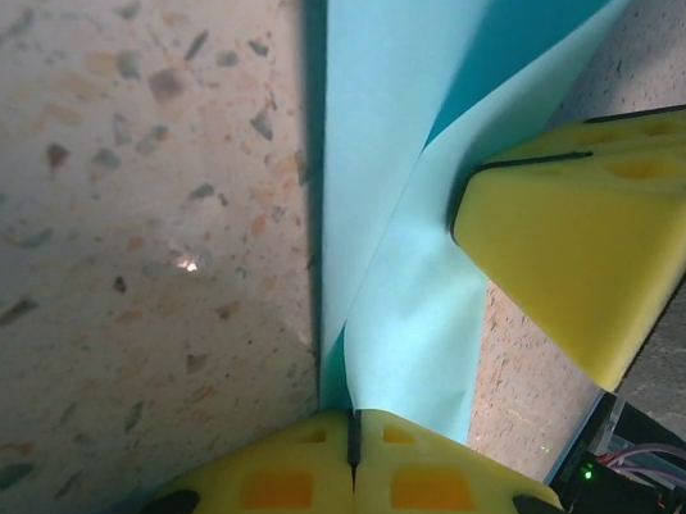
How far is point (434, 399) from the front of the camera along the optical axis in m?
0.118

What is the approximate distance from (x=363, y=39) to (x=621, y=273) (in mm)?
52

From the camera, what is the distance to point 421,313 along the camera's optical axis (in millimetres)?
100

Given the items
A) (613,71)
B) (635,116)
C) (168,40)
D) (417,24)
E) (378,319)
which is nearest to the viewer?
(168,40)

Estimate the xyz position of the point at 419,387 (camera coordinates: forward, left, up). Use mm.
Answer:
(111, -17, -29)

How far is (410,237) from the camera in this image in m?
0.088

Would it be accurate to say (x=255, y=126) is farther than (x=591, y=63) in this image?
No

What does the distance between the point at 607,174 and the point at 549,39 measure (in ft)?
0.108

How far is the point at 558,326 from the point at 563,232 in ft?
0.053

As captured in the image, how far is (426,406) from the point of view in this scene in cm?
11.7

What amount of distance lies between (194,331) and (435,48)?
5.3cm

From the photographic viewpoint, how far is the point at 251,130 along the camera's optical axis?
5.6 centimetres

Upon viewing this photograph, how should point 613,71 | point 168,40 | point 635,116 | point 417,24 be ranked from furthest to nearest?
point 613,71 > point 635,116 > point 417,24 > point 168,40

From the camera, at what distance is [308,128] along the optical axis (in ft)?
0.205

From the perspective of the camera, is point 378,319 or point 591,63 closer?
point 378,319

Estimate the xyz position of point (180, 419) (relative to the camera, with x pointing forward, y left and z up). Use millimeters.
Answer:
(63, 21, -21)

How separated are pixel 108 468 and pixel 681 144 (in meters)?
0.105

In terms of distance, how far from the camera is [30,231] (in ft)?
0.139

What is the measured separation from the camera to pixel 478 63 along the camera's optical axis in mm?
83

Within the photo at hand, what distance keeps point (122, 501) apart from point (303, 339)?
0.032m

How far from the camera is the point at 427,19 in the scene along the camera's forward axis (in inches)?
2.77

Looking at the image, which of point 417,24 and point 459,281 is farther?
point 459,281

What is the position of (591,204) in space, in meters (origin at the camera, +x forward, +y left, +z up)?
(0.077, -0.039, 0.008)
